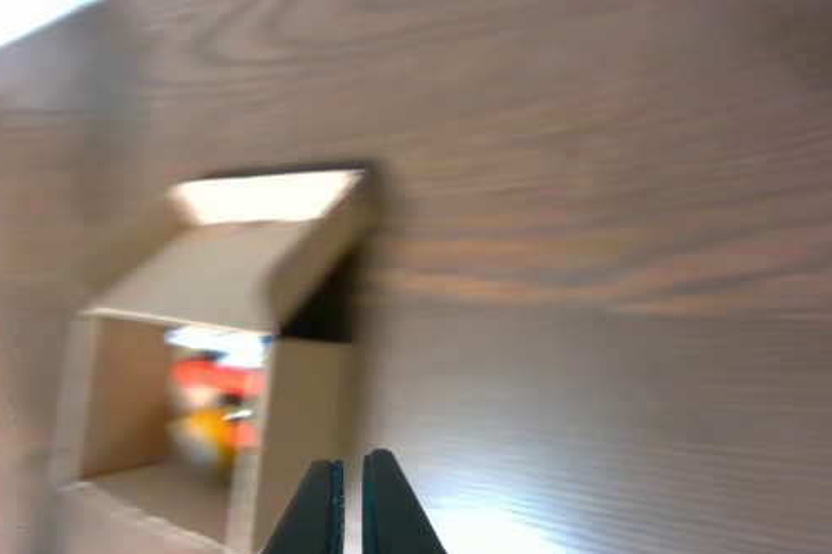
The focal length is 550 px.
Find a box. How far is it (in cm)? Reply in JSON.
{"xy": [223, 260], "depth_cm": 43.5}
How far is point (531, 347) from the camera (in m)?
0.34
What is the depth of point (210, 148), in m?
0.52
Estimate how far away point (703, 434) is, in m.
0.29
